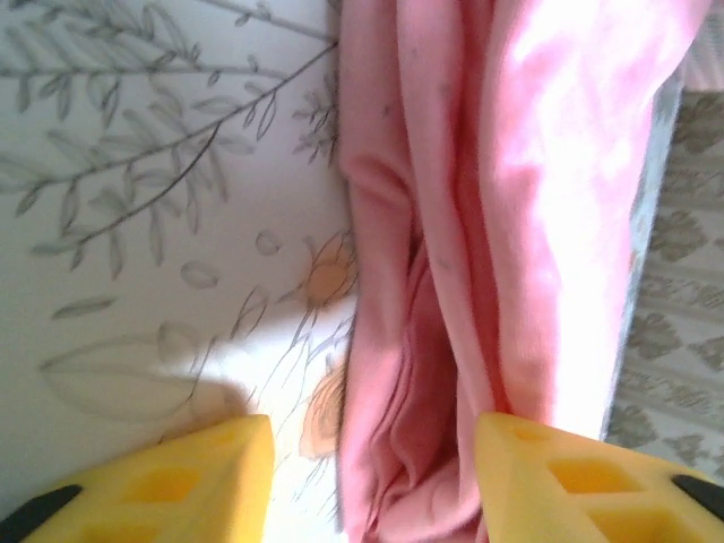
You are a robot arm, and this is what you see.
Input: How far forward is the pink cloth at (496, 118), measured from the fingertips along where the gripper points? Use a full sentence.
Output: For the fingertips to be even with the pink cloth at (496, 118), the arm must advance 24 millimetres.
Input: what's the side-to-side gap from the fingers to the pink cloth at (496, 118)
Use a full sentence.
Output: Laterally, the pink cloth at (496, 118) lies away from the gripper tips by 24 millimetres right.
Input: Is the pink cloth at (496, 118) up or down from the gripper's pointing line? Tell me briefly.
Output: You'd move up.
